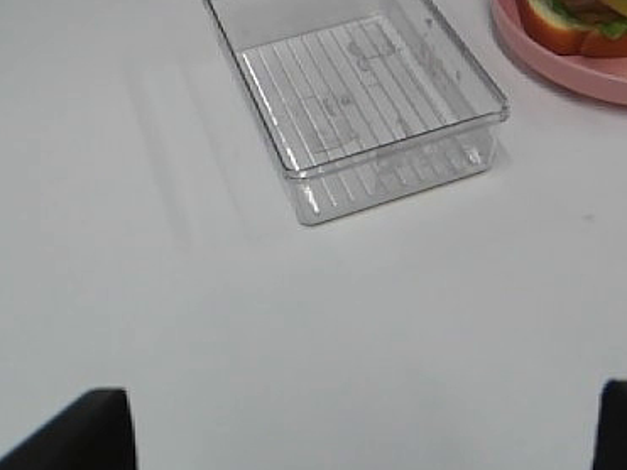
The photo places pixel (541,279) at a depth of 0.44 metres.
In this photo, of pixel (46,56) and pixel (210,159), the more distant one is pixel (46,56).
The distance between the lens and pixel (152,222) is 0.49 metres.
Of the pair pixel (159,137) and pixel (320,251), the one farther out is pixel (159,137).
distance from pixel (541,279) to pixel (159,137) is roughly 0.25 metres
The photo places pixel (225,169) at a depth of 0.51 metres.
